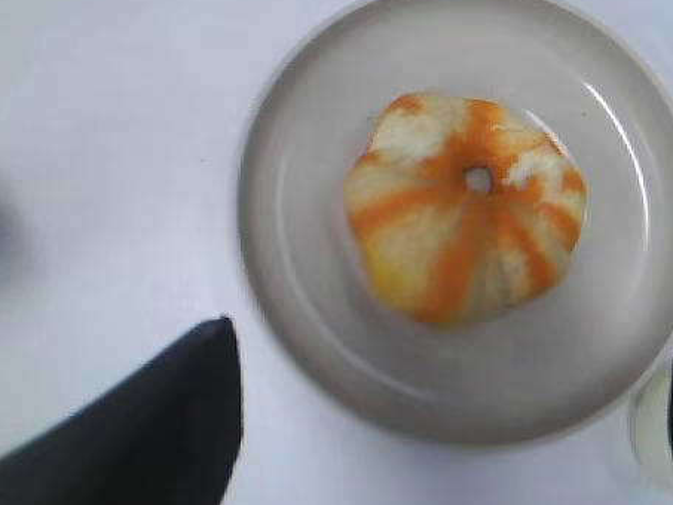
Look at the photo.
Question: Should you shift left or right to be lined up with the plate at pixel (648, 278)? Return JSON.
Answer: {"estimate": "right"}

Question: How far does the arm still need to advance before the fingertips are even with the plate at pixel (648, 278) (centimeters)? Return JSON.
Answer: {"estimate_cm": 20.6}

